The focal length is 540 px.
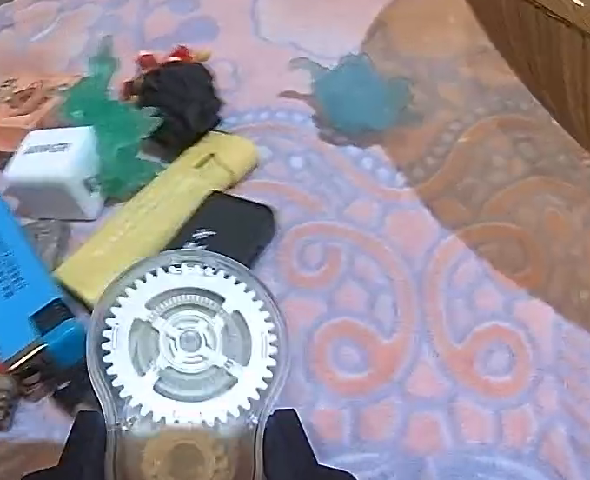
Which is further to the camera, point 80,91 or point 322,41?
point 322,41

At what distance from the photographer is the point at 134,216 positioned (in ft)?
0.53

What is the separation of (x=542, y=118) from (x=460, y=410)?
0.399 ft

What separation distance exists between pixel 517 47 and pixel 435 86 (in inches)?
2.97

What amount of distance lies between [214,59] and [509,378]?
7.19 inches

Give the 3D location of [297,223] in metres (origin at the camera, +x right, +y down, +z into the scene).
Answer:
(0.001, -0.005, 0.167)

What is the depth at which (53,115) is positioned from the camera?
0.663ft

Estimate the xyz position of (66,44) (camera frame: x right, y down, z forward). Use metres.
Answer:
(-0.113, -0.105, 0.248)

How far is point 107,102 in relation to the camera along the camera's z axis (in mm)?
174

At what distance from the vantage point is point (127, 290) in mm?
120

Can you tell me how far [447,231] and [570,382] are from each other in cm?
5.8

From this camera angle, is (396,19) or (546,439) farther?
(396,19)

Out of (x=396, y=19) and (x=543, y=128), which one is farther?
(x=396, y=19)

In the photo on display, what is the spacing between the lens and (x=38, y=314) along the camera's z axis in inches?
4.96

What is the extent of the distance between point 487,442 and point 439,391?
0.059ft

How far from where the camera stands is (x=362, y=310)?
144mm

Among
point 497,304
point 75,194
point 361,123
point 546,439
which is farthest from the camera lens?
point 361,123

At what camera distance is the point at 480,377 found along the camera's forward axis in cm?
12.8

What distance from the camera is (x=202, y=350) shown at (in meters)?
0.12

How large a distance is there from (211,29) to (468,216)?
0.15 meters

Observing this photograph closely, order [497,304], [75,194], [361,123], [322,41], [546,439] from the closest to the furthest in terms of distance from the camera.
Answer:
[546,439], [497,304], [75,194], [361,123], [322,41]

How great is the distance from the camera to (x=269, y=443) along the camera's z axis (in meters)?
0.11

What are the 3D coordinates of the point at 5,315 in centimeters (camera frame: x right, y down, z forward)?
(-7.7, 2.0, 12.7)
